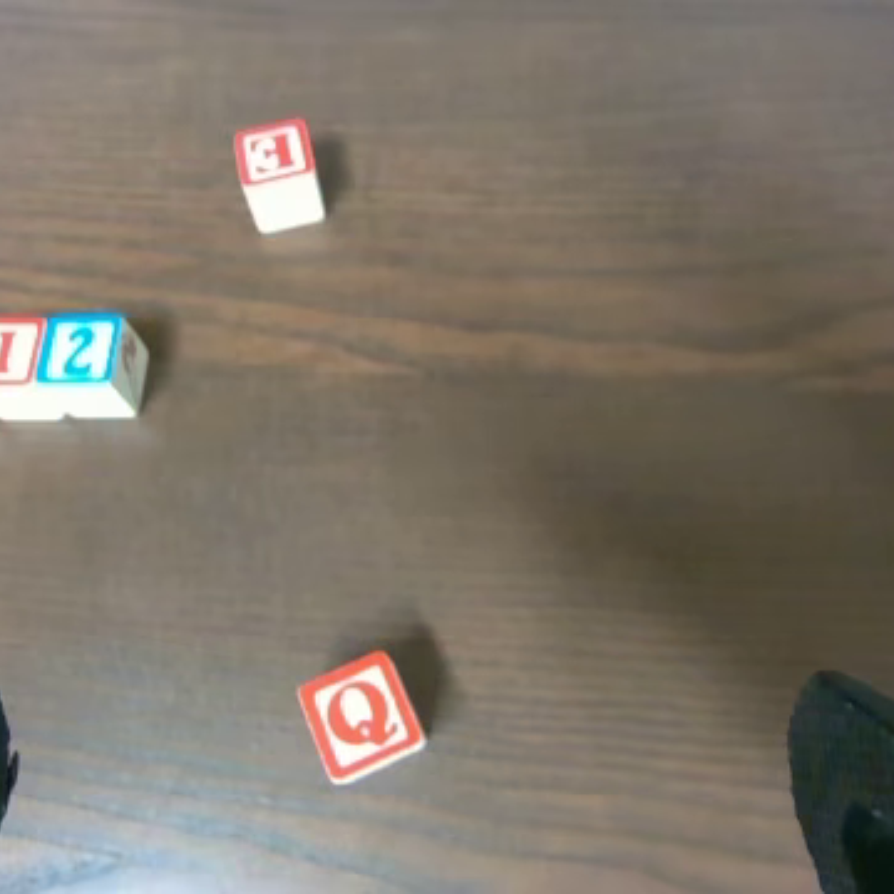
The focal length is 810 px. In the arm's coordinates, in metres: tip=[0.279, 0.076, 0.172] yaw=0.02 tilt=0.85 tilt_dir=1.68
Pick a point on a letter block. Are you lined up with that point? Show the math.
Letter block: at (358, 711)
Going straight down, the gripper lands at: (444, 780)
Error right in the picture ≈ -0.024 m
Error up in the picture ≈ 0.018 m
Picture right, in the arm's axes = (cos(yaw), sin(yaw)) = (cos(0.02), sin(0.02)) = (1.000, 0.020)
Picture up, in the arm's axes = (-sin(yaw), cos(yaw)) = (-0.020, 1.000)
Move = error right × picture right + error up × picture up = -0.024 × (1.000, 0.020) + 0.018 × (-0.020, 1.000) = (-0.024, 0.018) m
Target = tip + move = (0.279, 0.076) + (-0.024, 0.018) = (0.255, 0.094) m
Distance to move = √((-0.024)² + 0.018²) = 0.030 m
Lined up (within 0.02 m)? 0.030 ≥ 0.02, so no
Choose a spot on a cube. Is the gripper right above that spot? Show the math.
Cube: at (276, 162)
Going straight down, the gripper lands at: (444, 780)
Error right in the picture ≈ -0.061 m
Error up in the picture ≈ 0.229 m
Picture right, in the arm's axes = (cos(yaw), sin(yaw)) = (cos(0.02), sin(0.02)) = (1.000, 0.020)
Picture up, in the arm's axes = (-sin(yaw), cos(yaw)) = (-0.020, 1.000)
Move = error right × picture right + error up × picture up = -0.061 × (1.000, 0.020) + 0.229 × (-0.020, 1.000) = (-0.066, 0.228) m
Target = tip + move = (0.279, 0.076) + (-0.066, 0.228) = (0.213, 0.304) m
Distance to move = √((-0.066)² + 0.228²) = 0.237 m
Lined up (within 0.02 m)? 0.237 ≥ 0.02, so no
